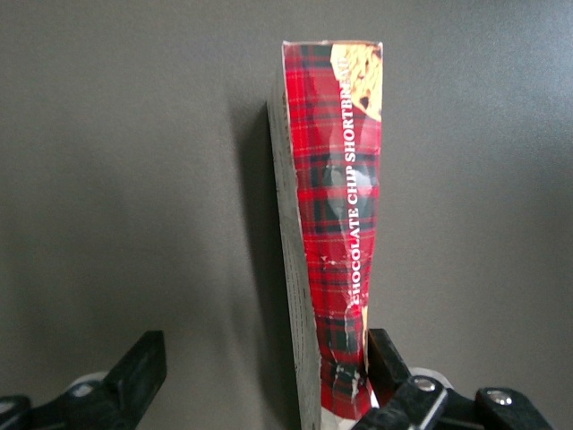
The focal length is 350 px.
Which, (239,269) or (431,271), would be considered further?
(431,271)

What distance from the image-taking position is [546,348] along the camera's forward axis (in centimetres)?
26.7

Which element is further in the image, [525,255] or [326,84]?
[525,255]

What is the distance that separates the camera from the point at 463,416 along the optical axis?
9.7 cm

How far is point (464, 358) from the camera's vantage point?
252mm

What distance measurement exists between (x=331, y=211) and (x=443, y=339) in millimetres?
175

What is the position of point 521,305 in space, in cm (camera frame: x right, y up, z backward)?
(17.5, -6.5, -26.0)

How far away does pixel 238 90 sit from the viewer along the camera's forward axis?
8.24 inches

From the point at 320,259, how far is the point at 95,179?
14.1 centimetres

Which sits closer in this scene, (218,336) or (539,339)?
(218,336)

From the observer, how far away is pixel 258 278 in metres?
0.217

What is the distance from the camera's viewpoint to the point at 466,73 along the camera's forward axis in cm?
24.1

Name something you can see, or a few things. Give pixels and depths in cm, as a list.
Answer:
- box (345, 234): 13.1 cm

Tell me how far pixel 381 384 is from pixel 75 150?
193mm

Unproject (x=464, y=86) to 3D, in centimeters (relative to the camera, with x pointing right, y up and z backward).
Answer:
(12.2, 9.3, -24.1)

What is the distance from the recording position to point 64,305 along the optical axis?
0.195m

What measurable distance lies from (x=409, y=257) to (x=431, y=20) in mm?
162

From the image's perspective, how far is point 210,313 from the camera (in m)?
0.212
